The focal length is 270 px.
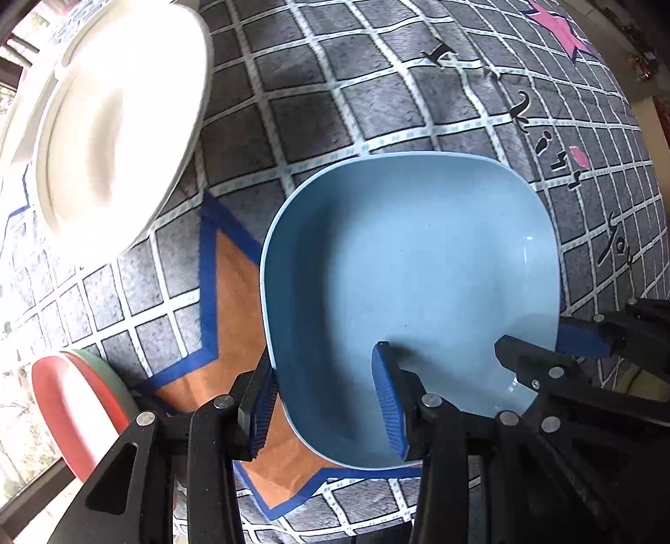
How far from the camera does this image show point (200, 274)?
0.132m

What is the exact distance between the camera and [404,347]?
12.7cm

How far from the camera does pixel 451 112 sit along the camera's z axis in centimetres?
13.2

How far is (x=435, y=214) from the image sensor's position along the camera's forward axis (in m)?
0.122

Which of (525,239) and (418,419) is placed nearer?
(418,419)

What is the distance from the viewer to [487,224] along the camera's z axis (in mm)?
122

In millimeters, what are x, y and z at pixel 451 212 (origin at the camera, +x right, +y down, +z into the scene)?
(57, -29, 122)

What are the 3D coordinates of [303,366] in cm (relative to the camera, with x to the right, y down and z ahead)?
(-1.4, 4.3, 11.7)

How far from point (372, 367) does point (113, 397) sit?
15.5cm

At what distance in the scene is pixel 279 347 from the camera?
0.105 metres

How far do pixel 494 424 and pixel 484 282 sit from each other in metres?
0.083

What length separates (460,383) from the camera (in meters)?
0.127

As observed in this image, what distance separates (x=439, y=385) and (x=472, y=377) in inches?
0.80

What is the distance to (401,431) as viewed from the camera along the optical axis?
0.067 m

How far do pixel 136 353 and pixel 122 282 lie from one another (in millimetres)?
46

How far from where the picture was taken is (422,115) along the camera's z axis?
5.20 inches

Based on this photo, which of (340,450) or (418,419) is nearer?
(418,419)

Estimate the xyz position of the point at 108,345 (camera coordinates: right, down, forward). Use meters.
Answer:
(-0.157, 0.050, 0.132)

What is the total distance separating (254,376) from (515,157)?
7.55 inches

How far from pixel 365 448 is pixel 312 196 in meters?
0.121

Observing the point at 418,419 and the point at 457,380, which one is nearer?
the point at 418,419
